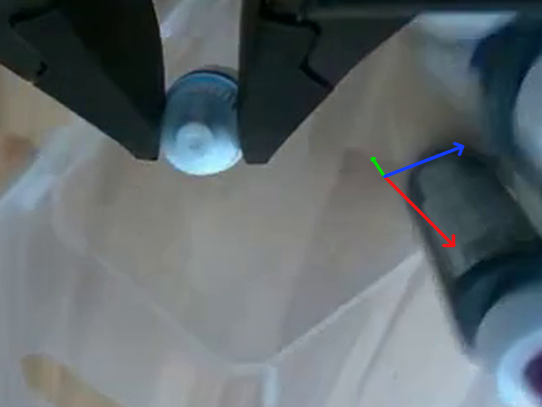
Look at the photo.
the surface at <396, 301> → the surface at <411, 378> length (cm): 4.3
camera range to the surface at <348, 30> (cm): 6.3
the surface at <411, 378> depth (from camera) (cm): 27.3
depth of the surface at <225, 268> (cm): 25.1
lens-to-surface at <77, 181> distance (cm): 23.5
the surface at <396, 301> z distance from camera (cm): 25.5
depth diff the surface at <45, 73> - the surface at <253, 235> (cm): -17.0
